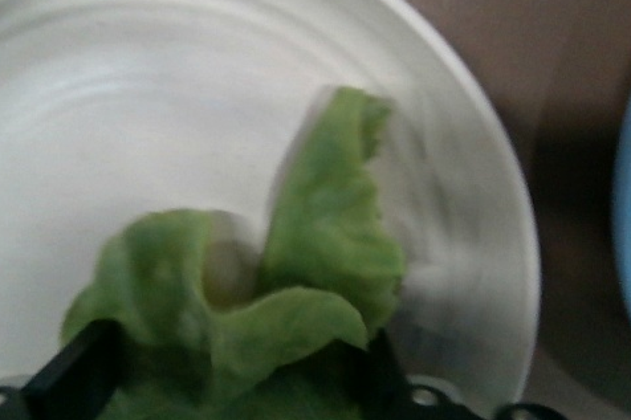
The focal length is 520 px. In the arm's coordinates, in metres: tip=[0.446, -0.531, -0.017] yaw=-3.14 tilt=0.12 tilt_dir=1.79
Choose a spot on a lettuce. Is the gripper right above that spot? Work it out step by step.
Lettuce: at (235, 384)
Spot straight below the gripper: (235, 352)
Error right in the picture ≈ 0.001 m
Error up in the picture ≈ 0.016 m (measured parallel to the ground, though from here the point appears below the landing spot)
Picture right, in the arm's axes = (cos(yaw), sin(yaw)) = (cos(-3.14), sin(-3.14)) = (-1.000, -0.002)
Picture up, in the arm's axes = (-sin(yaw), cos(yaw)) = (0.002, -1.000)
Move = error right · picture right + error up · picture up = 0.001 · (-1.000, -0.002) + 0.016 · (0.002, -1.000) = (-0.001, -0.016) m
New position = tip + move = (0.446, -0.531) + (-0.001, -0.016) = (0.445, -0.547) m
Length of the move = √((-0.001)² + (-0.016)²) = 0.016 m
Lined up (within 0.02 m)? 0.016 < 0.02, so yes
